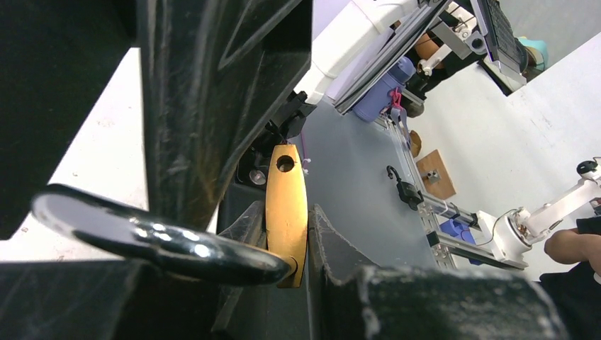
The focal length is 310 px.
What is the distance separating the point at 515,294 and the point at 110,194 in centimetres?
41.5

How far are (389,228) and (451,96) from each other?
2513 millimetres

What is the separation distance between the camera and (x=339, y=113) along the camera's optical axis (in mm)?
840

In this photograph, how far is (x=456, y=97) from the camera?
2.690 meters

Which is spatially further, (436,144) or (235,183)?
(436,144)

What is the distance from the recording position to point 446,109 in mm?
2741

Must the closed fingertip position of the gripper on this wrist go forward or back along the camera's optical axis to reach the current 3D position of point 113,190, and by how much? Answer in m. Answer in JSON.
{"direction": "forward", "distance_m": 0.219}

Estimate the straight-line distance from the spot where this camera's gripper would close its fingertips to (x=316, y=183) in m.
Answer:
0.461

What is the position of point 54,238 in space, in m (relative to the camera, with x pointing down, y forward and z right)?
(0.066, 0.308, -0.248)

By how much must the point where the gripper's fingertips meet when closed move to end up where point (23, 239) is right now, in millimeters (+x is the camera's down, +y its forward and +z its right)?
(47, 142, -260)

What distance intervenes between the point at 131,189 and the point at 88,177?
0.048 m

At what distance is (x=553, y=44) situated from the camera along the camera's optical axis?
7.545ft

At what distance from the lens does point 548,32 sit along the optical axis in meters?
2.349

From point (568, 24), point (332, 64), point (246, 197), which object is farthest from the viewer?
point (568, 24)

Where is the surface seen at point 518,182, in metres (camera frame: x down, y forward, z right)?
(0.059, 2.072, 1.500)

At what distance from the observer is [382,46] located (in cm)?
75.8

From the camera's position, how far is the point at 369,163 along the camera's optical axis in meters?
0.775

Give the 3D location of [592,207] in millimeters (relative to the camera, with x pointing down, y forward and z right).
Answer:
(87, 789, 766)

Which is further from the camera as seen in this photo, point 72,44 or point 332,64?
point 332,64

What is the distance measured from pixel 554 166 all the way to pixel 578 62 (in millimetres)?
734

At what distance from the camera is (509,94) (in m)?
2.313

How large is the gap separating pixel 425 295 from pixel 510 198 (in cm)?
250.4

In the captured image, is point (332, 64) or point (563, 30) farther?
point (563, 30)

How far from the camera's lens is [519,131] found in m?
2.171

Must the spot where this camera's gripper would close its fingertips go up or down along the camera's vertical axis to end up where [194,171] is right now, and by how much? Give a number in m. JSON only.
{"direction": "up", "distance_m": 0.017}

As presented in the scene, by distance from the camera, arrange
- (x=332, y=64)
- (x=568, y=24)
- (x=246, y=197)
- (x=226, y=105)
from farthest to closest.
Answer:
(x=568, y=24), (x=246, y=197), (x=332, y=64), (x=226, y=105)
